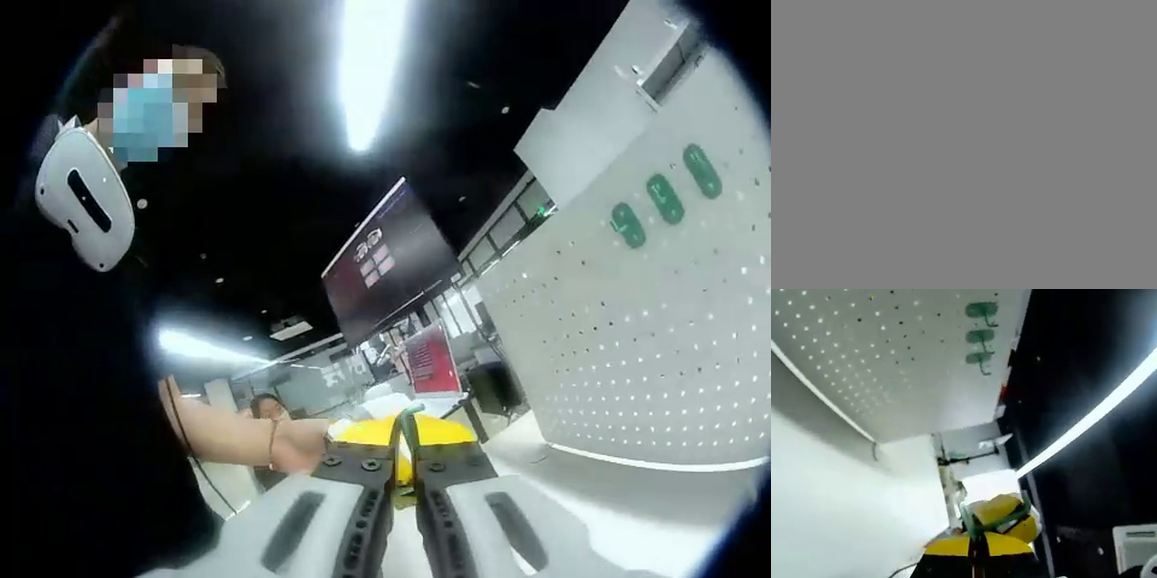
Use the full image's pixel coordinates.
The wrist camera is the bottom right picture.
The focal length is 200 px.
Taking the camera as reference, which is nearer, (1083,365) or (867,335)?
(867,335)

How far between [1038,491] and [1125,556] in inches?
121.13

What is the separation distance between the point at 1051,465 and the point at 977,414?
3717 mm

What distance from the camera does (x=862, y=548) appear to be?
328mm

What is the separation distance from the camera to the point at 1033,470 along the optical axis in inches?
182.39

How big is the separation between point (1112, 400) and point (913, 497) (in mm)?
2010

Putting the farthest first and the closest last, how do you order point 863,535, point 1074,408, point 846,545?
point 1074,408
point 863,535
point 846,545

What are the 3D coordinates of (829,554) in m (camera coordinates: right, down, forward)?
(-0.229, 0.196, 0.221)

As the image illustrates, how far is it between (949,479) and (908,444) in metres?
2.748

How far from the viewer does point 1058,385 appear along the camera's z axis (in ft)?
9.547

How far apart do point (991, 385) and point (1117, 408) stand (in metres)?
2.256

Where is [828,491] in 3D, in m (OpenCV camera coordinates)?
(-0.251, 0.103, 0.285)

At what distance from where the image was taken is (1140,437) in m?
1.503

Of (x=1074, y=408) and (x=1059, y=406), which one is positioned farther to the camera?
(x=1059, y=406)

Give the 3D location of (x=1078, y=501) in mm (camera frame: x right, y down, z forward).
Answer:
(1986, 1171, 2849)

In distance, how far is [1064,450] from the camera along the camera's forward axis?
3.220m

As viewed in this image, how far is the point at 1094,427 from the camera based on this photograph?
2330mm

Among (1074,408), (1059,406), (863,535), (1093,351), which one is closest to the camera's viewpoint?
(863,535)

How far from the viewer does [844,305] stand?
17.0cm

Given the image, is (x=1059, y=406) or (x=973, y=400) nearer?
(x=973, y=400)

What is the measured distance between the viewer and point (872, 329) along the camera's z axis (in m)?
0.220

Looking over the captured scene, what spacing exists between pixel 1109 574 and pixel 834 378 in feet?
11.979

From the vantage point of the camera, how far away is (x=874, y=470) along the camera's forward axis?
1.715 feet
